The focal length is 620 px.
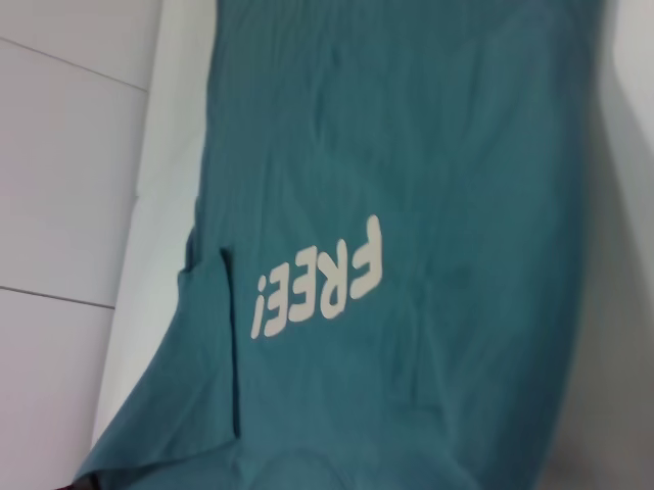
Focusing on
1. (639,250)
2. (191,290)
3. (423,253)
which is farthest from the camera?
(191,290)

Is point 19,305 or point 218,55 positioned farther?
point 19,305

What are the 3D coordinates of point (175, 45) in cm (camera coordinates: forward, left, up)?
(99.0, 25.0, 32.0)

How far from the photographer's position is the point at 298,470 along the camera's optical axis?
383mm

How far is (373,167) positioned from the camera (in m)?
0.396

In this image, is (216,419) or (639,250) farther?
(216,419)

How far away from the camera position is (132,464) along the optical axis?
51.0cm

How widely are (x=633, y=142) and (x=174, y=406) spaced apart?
0.419 metres

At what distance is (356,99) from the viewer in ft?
1.432

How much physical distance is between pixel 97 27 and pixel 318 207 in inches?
32.26

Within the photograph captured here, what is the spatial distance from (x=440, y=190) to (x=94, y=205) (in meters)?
0.808

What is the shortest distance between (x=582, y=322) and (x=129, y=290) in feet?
2.529

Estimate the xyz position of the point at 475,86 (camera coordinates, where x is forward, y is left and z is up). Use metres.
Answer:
(0.326, -0.075, 0.084)

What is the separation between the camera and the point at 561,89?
27.6 centimetres

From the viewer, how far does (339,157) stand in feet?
1.437

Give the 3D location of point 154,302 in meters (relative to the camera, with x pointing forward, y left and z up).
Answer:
(0.780, 0.224, -0.070)

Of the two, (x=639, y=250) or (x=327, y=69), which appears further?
(x=327, y=69)

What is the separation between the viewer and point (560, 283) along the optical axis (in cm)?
25.0

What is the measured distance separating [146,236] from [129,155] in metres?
0.231

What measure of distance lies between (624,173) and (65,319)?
34.93 inches

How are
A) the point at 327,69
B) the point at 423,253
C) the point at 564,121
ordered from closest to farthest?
the point at 564,121, the point at 423,253, the point at 327,69

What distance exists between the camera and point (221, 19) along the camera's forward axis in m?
0.781

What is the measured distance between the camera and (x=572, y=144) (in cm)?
26.2
